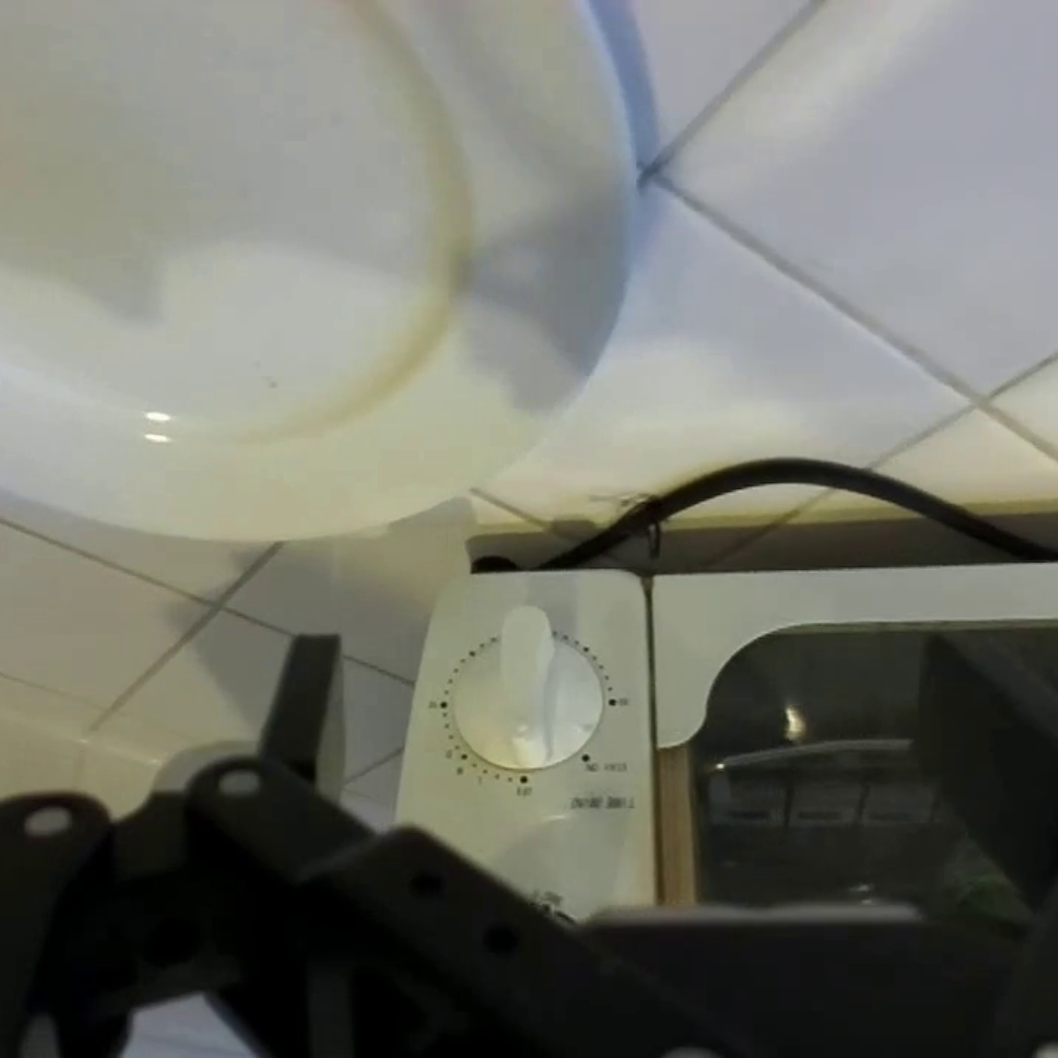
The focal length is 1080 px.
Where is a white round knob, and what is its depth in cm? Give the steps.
Pixel: (525, 695)
Edges: (485, 758), (570, 647)
Span in pixels = √((570 − 485)² + (758 − 647)²) = 140 px
True span ≈ 3.8 cm
Depth = focal length × true span / span in pixels = 1080 × 3.8 / 140 = 29.3 cm
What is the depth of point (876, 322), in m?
0.26
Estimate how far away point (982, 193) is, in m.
0.23
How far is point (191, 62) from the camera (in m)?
0.21
